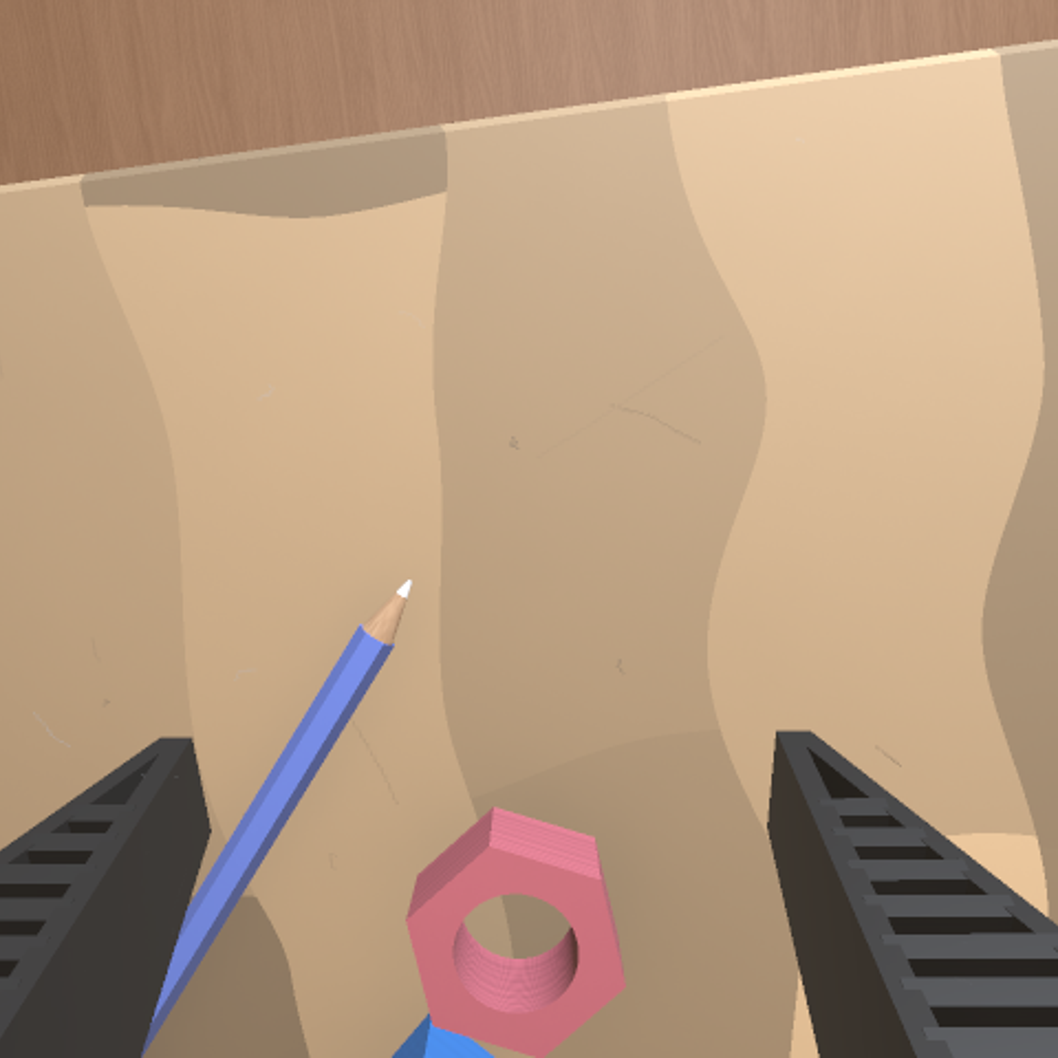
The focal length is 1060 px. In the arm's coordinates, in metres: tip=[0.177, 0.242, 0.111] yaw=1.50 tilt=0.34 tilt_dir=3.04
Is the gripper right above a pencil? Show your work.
Pencil: at (278, 796)
Spot straight below the gripper: (500, 662)
Offset right in the image ≈ -0.045 m
Offset up in the image ≈ -0.025 m
Image right, in the arm's axes = (cos(yaw), sin(yaw)) = (cos(1.50), sin(1.50)) = (0.071, 0.997)
Image up, in the arm's axes = (-sin(yaw), cos(yaw)) = (-0.997, 0.071)
Move = offset right · image right + offset up · image up = -0.045 · (0.071, 0.997) + (-0.025) · (-0.997, 0.071) = (0.022, -0.047) m
Target = tip + move = (0.177, 0.242) + (0.022, -0.047) = (0.199, 0.195) m
Distance to move = √(0.022² + (-0.047)²) = 0.052 m
Lined up (within 0.02 m)? 0.052 ≥ 0.02, so no
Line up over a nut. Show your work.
Nut: at (503, 984)
Spot straight below the gripper: (500, 662)
Offset right in the image ≈ 0.000 m
Offset up in the image ≈ -0.064 m
Image right, in the arm's axes = (cos(yaw), sin(yaw)) = (cos(1.50), sin(1.50)) = (0.071, 0.997)
Image up, in the arm's axes = (-sin(yaw), cos(yaw)) = (-0.997, 0.071)
Move = offset right · image right + offset up · image up = 0.000 · (0.071, 0.997) + (-0.064) · (-0.997, 0.071) = (0.064, -0.005) m
Target = tip + move = (0.177, 0.242) + (0.064, -0.005) = (0.241, 0.237) m
Distance to move = √(0.064² + (-0.005)²) = 0.064 m
Lined up before moving (within 0.02 m)? 0.064 ≥ 0.02, so no
